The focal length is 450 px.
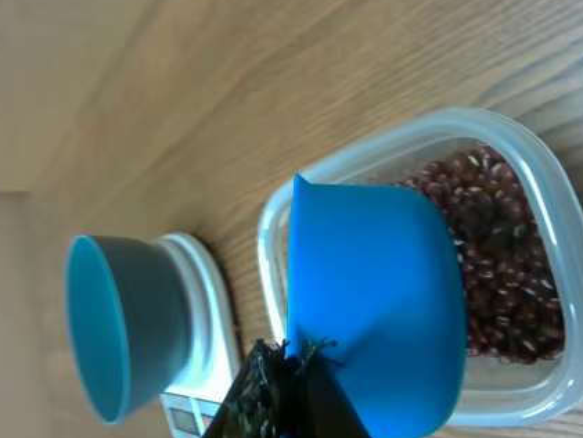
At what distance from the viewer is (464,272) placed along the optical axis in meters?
0.19

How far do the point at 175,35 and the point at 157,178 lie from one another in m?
0.16

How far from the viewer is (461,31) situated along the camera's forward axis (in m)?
0.23

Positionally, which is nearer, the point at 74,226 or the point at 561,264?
the point at 561,264

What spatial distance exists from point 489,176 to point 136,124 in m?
0.47

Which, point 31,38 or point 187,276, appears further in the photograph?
point 31,38

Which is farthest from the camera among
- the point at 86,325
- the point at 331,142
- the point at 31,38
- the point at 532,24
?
the point at 31,38

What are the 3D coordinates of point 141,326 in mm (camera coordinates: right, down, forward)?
(-116, 83, 353)

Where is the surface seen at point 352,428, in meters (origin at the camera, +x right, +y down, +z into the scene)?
(0.008, 0.028, 0.062)

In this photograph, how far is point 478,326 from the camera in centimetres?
19.1

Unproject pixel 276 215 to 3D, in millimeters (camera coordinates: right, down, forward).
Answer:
(-8, -2, 243)

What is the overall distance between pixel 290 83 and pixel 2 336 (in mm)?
1025

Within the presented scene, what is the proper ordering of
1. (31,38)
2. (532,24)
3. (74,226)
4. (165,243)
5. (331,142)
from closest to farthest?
(532,24) < (331,142) < (165,243) < (31,38) < (74,226)

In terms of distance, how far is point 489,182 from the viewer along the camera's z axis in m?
0.18

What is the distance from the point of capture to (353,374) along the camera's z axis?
0.355ft

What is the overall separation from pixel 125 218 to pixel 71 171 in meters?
0.25

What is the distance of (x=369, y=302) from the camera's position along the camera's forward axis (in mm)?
113

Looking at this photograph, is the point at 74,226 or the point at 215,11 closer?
the point at 215,11

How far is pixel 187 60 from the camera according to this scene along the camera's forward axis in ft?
1.47

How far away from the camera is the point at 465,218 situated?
19.1cm

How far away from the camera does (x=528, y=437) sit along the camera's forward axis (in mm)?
220

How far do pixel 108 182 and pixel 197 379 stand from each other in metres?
0.35

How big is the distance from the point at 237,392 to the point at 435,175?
0.15 metres
